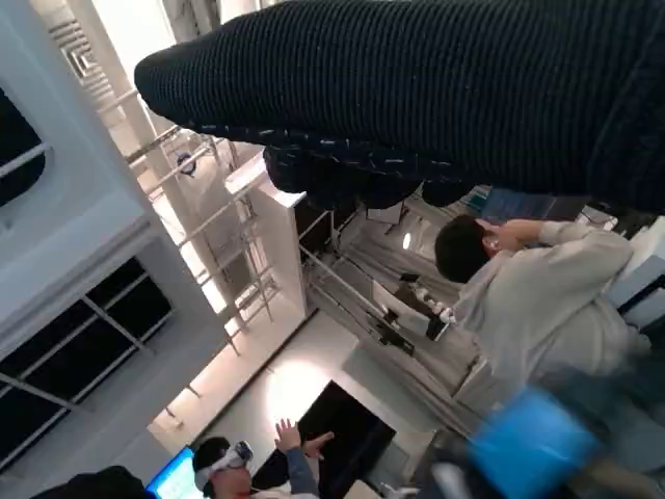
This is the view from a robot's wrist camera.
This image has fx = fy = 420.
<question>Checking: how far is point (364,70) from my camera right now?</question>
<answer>Approx. 6.8 cm</answer>
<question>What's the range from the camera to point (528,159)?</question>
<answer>Approx. 6.2 cm</answer>
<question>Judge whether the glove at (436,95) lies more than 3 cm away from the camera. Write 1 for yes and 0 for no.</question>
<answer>1</answer>
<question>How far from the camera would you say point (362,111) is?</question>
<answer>Approx. 7.1 cm</answer>
